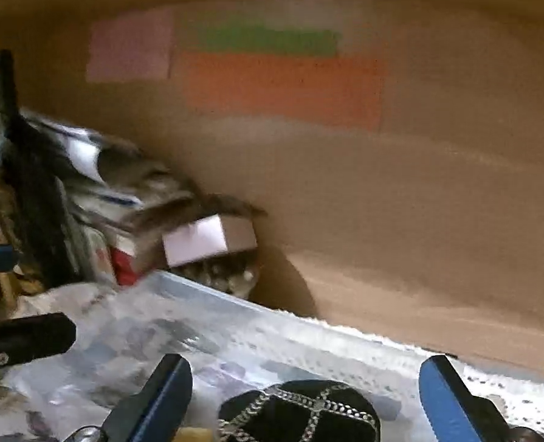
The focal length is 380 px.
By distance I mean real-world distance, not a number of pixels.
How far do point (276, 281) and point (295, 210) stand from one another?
0.091m

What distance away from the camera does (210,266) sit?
0.370 metres

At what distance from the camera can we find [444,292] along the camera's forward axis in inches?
13.53

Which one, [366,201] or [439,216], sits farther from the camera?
[366,201]

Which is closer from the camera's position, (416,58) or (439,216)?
(416,58)

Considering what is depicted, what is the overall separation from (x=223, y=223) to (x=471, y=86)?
0.841ft

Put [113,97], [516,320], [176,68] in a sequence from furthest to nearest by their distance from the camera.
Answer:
[113,97]
[176,68]
[516,320]

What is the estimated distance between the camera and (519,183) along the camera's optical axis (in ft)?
0.915

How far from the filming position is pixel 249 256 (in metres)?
0.397

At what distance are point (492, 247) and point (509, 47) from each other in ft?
0.612

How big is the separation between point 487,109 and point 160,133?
0.348m

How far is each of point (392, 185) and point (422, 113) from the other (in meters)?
0.073

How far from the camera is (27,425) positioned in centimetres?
22.0

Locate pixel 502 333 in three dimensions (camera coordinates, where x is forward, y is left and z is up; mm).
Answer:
(326, -241, -113)

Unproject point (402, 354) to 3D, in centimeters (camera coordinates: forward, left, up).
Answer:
(31.2, -11.9, -12.1)

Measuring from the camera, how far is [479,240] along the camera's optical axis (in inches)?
12.28

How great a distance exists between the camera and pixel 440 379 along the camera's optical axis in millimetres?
90

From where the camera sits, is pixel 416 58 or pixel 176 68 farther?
pixel 176 68

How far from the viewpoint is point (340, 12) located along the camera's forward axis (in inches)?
11.72

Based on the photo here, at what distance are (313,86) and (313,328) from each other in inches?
9.01

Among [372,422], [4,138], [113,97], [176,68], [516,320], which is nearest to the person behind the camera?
[372,422]

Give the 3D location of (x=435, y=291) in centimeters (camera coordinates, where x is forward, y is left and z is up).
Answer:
(34.7, -16.5, -6.9)

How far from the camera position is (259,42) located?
1.115 feet
